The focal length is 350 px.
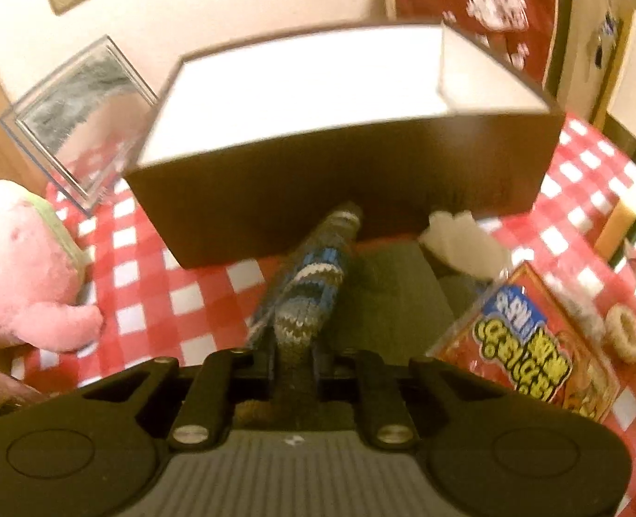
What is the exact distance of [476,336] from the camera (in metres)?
0.20

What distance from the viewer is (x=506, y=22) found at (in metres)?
0.33

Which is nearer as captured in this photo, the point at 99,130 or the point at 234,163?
the point at 234,163

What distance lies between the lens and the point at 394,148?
0.23m

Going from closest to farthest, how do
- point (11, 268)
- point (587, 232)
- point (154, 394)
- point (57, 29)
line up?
point (154, 394)
point (11, 268)
point (587, 232)
point (57, 29)

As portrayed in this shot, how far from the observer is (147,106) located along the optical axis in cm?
44.3

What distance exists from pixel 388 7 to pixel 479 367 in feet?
1.63

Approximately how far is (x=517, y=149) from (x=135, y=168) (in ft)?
0.94

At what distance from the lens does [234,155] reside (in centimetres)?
21.5

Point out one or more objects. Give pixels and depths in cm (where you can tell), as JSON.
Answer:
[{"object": "brown box", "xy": [350, 178], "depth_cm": 24.3}, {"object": "orange warmer pack", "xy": [523, 350], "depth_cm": 19.4}, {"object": "patterned knit sock", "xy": [311, 280]}, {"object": "olive cloth", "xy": [402, 290], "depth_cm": 22.4}]

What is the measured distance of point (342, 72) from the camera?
40.8 centimetres

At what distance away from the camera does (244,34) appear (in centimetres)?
47.8

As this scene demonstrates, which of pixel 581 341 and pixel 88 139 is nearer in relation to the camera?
pixel 581 341

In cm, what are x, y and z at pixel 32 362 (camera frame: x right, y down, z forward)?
(-28.7, 10.9, 25.2)

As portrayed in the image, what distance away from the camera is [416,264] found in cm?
23.3

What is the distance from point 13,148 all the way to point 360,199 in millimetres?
520

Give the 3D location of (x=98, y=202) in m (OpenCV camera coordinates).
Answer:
(-0.280, -0.071, 0.377)

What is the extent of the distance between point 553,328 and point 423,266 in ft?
0.35
